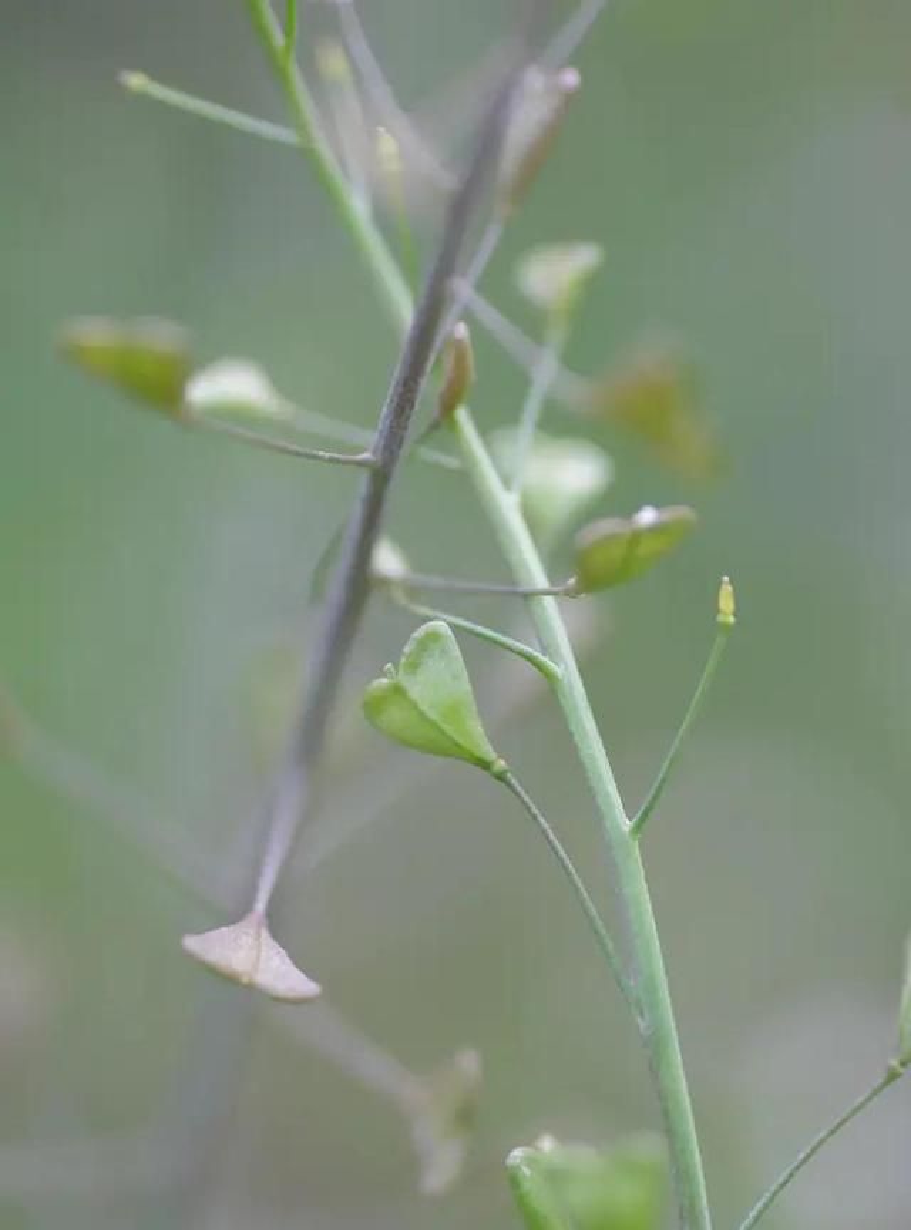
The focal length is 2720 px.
Q: how long the green stem located at 577,887 in real life
Use cm. A rough figure will do.
A: 1 centimeter
Q: Find the distance between the green seed pod located at 430,701 and the camera.
[a] 17 centimeters
[b] 7 centimeters
[c] 11 centimeters
A: c
Q: If I drew a straight line from the green seed pod located at 430,701 to the green stem located at 577,887, how long would it be in cm? A rough figure will do.
A: 1 centimeter
